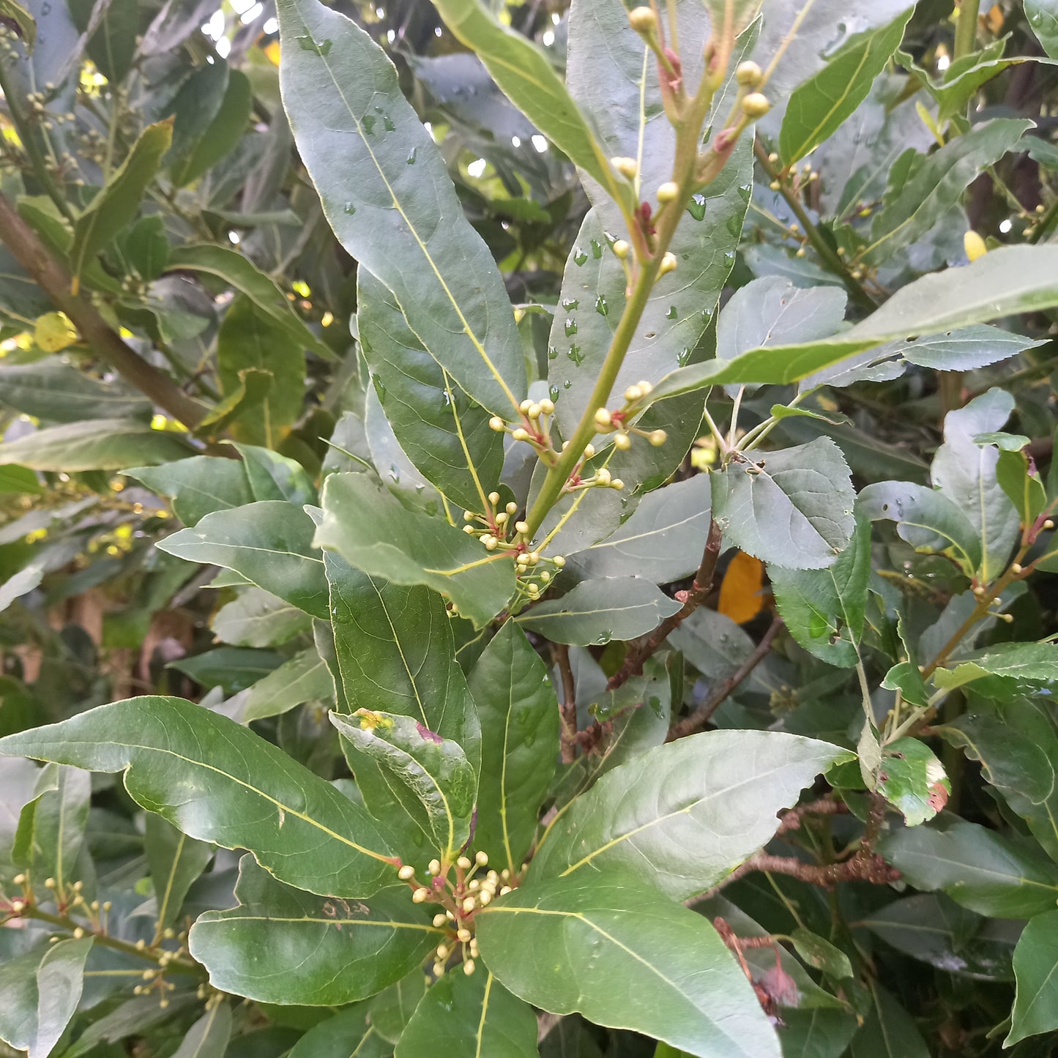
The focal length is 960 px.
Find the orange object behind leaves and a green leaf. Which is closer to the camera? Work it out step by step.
Orange object behind leaves: at (742, 589), depth ≈ 38.1 cm
Green leaf: at (684, 810), depth ≈ 19.7 cm
Comparison: 19.7 < 38.1
Closer: green leaf
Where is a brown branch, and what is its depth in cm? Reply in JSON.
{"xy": [678, 616], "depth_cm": 25.4}
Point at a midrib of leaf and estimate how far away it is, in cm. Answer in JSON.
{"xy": [419, 241], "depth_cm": 20.0}
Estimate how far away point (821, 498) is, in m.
0.203
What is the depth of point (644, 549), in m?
0.254
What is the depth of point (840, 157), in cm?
36.1
